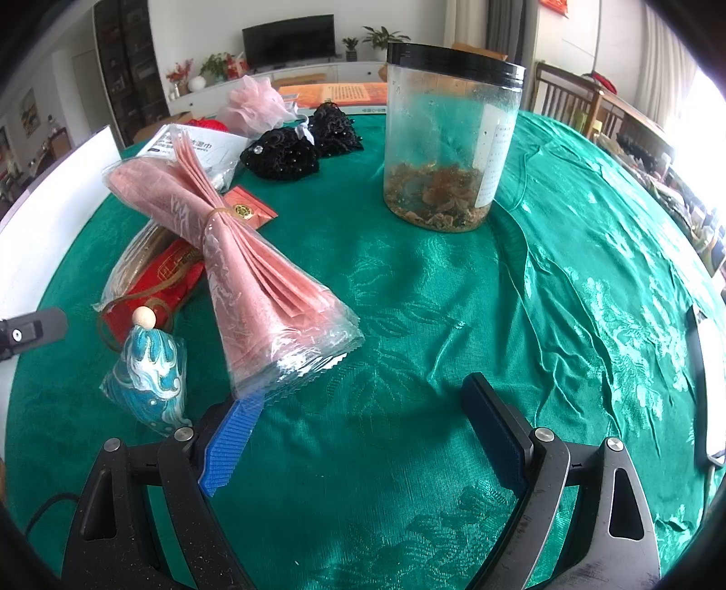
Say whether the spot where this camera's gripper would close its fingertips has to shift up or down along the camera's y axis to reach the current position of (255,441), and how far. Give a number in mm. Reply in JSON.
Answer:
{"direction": "down", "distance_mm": 21}

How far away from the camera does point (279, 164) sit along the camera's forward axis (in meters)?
0.209

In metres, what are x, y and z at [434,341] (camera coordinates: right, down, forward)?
(0.035, 0.019, 0.126)

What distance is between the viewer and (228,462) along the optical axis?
71 mm

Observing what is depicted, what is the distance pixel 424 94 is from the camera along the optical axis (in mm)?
111

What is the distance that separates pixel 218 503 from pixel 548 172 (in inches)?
15.46

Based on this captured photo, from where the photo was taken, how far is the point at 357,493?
3.44 inches

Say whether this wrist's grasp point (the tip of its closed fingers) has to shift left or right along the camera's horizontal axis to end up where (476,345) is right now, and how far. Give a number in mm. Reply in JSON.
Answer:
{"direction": "right", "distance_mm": 54}

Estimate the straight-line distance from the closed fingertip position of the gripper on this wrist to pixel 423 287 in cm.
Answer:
5.6

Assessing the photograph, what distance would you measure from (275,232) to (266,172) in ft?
0.256

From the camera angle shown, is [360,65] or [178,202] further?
[360,65]

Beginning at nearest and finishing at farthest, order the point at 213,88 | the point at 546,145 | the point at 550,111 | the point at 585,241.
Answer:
the point at 585,241, the point at 546,145, the point at 550,111, the point at 213,88

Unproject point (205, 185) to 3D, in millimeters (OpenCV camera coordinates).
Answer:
(-79, -59, 119)

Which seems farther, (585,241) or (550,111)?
(550,111)

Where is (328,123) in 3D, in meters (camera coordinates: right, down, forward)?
(-0.029, -0.168, 0.226)

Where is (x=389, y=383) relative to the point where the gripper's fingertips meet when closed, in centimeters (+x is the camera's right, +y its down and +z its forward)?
(1.2, -0.2, -1.4)

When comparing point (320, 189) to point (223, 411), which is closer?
point (223, 411)

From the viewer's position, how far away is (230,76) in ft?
6.009

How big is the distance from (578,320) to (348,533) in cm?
16.0

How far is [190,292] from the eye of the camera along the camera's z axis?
14.1cm

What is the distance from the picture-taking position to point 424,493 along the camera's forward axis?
0.282 ft

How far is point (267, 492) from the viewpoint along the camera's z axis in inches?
3.41

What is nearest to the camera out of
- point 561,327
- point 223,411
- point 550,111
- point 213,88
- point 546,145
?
point 223,411

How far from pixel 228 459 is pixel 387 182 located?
0.588 ft

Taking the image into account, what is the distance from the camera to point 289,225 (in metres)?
0.181

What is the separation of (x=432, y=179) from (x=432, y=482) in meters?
0.152

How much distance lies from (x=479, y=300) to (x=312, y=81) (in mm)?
2699
